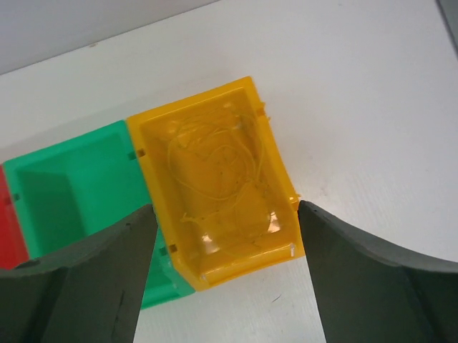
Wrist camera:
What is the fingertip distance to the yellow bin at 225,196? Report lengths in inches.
About 6.6 inches straight-line.

